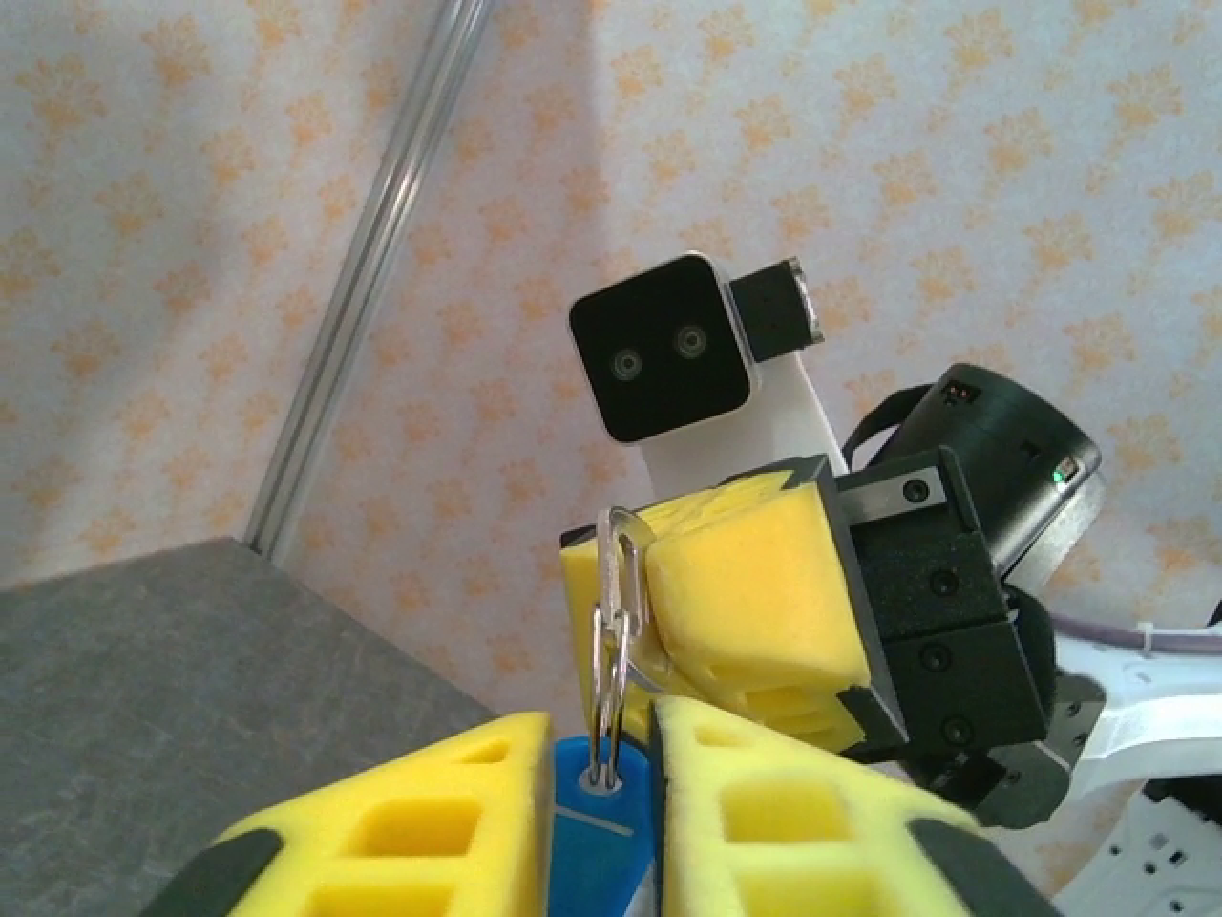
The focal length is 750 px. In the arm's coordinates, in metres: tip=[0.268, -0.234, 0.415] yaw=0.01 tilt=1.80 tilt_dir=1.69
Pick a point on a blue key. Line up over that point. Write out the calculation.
Blue key: at (596, 833)
Where the gripper would land: (609, 742)
Error right in the image ~ 0.003 m
Error up in the image ~ -0.004 m
Image right, in the arm's axes = (cos(yaw), sin(yaw)) = (cos(0.01), sin(0.01)) = (1.000, 0.010)
Image up, in the arm's axes = (-sin(yaw), cos(yaw)) = (-0.010, 1.000)
Move = error right * image right + error up * image up = 0.003 * (1.000, 0.010) + (-0.004) * (-0.010, 1.000) = (0.003, -0.004) m
Goal = tip + move = (0.268, -0.234) + (0.003, -0.004) = (0.271, -0.238) m
Length of the move = sqrt(0.003**2 + (-0.004)**2) = 0.005 m
Lined up already (within 0.02 m)? 0.005 < 0.02, so yes
